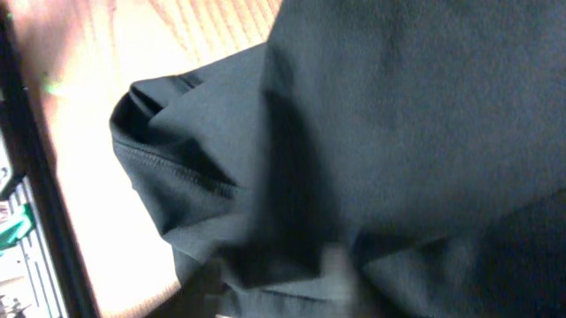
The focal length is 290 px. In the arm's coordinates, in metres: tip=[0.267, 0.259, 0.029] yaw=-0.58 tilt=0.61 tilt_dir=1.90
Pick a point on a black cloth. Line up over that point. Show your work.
Black cloth: pixel (399, 115)
Where the gripper would land: (309, 240)
Error right in the picture ≈ 0.033 m
Error up in the picture ≈ 0.049 m
Picture right, in the arm's axes = (cos(yaw), sin(yaw)) = (cos(-0.58), sin(-0.58)) = (0.836, -0.548)
Picture up, in the arm's axes = (-sin(yaw), cos(yaw)) = (0.548, 0.836)
Move = error right * picture right + error up * picture up = 0.033 * (0.836, -0.548) + 0.049 * (0.548, 0.836) = (0.054, 0.023) m
New position = tip + move = (0.267, 0.259) + (0.054, 0.023) = (0.321, 0.282) m
Length of the move = sqrt(0.054^2 + 0.023^2) = 0.059 m
Lined up already (within 0.02 m)? 0.059 >= 0.02, so no
